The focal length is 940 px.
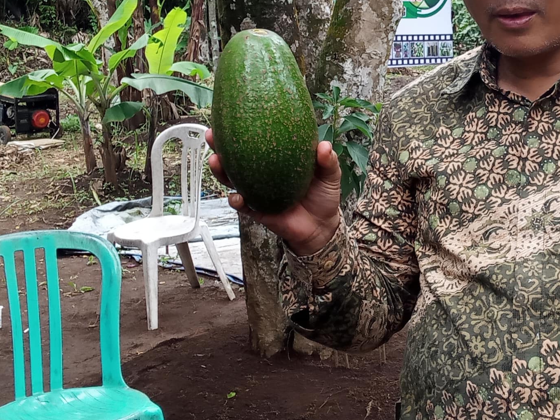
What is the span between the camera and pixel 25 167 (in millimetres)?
11070

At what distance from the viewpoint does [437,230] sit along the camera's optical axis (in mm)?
1533

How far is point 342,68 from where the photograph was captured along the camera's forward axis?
4023 millimetres

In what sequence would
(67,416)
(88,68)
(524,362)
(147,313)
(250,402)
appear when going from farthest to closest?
(88,68) → (147,313) → (250,402) → (67,416) → (524,362)

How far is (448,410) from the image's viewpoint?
144 cm

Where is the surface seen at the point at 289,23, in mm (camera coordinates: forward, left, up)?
(3694, -37, 736)

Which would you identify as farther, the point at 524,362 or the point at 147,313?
the point at 147,313

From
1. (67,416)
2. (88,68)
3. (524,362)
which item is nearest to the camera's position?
(524,362)

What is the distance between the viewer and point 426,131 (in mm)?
1585

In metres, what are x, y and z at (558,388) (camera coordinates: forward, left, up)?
(1.33, -0.40, -0.25)

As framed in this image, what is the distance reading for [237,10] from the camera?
3.65m

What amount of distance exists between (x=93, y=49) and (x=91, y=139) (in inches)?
68.6

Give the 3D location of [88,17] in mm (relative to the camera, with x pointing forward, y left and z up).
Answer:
(19070, 3791, 3846)

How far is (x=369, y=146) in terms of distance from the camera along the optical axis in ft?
11.9

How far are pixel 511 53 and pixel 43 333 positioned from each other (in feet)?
18.2

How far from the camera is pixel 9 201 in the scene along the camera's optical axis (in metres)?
9.51

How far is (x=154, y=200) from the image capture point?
6.39m

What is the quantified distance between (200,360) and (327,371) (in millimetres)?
674

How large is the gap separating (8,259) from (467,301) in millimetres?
2328

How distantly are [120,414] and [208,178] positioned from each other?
18.1ft

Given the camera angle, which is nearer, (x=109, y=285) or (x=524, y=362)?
(x=524, y=362)

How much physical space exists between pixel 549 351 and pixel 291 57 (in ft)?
2.00

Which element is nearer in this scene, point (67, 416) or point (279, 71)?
point (279, 71)
